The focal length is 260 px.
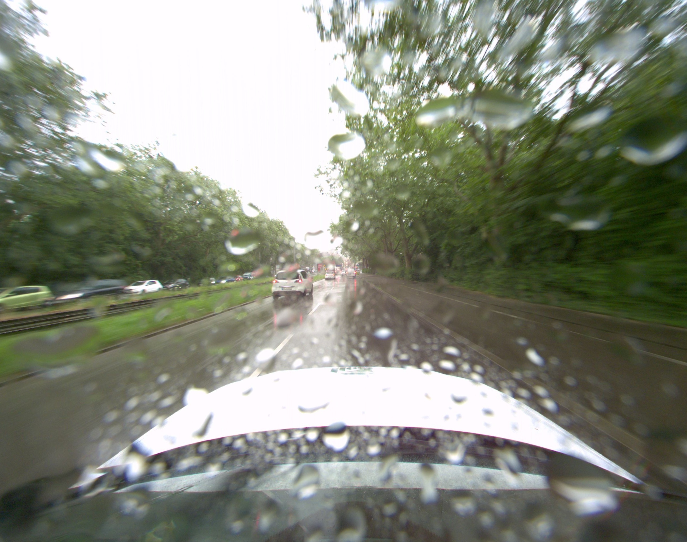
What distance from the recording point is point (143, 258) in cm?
3636

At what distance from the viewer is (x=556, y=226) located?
7.93 metres

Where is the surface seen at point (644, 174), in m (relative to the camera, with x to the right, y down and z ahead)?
(6.35, -2.01, 5.50)

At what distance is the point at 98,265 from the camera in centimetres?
2521

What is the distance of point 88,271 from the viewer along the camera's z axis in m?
24.0

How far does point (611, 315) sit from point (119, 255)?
126 feet

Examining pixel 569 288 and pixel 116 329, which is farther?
pixel 569 288

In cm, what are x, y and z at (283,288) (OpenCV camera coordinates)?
(-335, 98, 1336)

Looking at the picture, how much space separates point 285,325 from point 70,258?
73.6 feet

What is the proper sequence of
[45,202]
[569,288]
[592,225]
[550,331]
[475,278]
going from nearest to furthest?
1. [550,331]
2. [592,225]
3. [569,288]
4. [475,278]
5. [45,202]

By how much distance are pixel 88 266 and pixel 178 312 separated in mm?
24787

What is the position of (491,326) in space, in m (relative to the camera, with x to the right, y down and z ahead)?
(3.35, 1.32, 6.01)

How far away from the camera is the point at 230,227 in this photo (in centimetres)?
4104

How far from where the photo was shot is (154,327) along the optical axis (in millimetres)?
6707

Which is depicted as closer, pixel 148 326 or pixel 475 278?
pixel 148 326

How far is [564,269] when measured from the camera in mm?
8838

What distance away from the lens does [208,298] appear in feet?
36.5

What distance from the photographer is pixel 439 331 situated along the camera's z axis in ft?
20.8

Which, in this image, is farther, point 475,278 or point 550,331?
point 475,278

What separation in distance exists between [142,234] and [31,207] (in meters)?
11.6

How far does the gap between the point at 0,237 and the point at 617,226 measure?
36.9 meters

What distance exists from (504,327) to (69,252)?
33.9m

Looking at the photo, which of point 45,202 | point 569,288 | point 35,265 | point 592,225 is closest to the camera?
point 592,225
